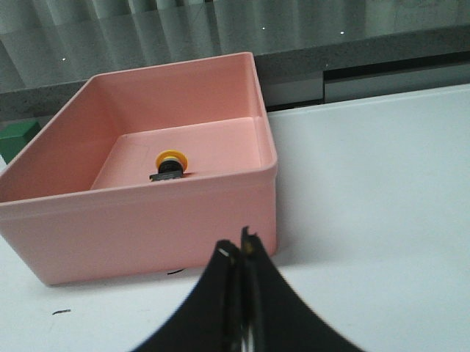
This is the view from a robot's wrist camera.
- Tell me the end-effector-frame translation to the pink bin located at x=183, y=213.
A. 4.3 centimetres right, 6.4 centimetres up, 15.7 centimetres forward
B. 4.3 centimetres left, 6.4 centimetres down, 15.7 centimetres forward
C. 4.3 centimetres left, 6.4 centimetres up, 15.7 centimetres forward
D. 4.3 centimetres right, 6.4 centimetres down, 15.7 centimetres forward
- B. 4.3 centimetres left, 6.4 centimetres down, 15.7 centimetres forward
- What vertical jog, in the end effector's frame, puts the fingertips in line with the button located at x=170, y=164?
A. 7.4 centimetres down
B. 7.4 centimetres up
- A. 7.4 centimetres down
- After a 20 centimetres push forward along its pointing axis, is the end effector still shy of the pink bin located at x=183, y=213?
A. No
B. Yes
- A. No
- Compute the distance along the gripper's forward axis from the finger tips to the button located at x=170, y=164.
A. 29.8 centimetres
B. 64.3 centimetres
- A. 29.8 centimetres
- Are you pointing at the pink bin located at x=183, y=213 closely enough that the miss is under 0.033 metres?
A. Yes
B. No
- B. No
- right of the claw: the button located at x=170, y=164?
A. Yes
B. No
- B. No
